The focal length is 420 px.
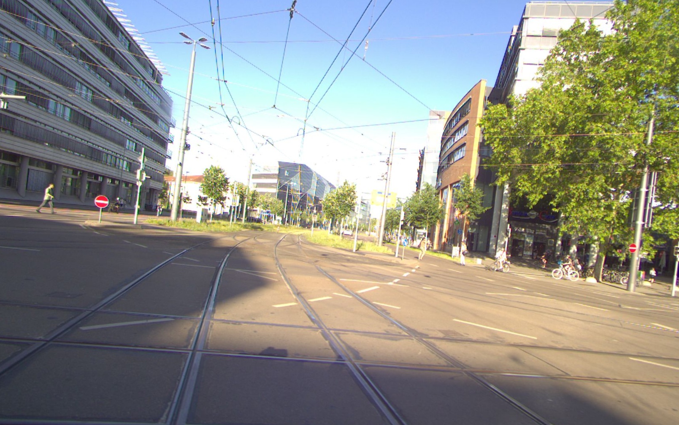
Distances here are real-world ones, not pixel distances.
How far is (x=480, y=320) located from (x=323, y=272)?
612 cm

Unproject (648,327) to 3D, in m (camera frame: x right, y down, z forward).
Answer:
(7.73, 2.76, 9.97)

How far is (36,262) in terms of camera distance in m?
8.37

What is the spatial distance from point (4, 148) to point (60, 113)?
9.59 meters

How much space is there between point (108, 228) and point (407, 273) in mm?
14699

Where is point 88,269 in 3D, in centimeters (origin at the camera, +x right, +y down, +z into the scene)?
(-495, 109, 839)

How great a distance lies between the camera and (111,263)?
963cm

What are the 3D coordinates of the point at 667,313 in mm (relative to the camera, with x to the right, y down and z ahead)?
(11733, 3457, 14252)

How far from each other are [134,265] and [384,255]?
64.2 feet

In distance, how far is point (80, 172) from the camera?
179 ft

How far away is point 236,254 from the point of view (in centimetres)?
1557

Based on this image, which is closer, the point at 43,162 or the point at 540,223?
the point at 43,162

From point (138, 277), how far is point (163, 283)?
732mm

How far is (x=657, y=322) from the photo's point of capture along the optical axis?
1118 centimetres

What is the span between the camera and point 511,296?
509 inches

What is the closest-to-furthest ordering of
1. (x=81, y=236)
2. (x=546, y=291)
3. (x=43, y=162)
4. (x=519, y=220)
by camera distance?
(x=81, y=236) < (x=546, y=291) < (x=43, y=162) < (x=519, y=220)

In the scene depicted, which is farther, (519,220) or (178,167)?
(519,220)

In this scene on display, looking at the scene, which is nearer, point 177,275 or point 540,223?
point 177,275

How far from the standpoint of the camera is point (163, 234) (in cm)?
2224

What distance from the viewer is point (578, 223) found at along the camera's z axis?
3092cm

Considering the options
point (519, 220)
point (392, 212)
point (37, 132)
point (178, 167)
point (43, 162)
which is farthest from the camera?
point (392, 212)

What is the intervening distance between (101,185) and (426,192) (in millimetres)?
45259

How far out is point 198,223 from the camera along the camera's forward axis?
37.2 metres
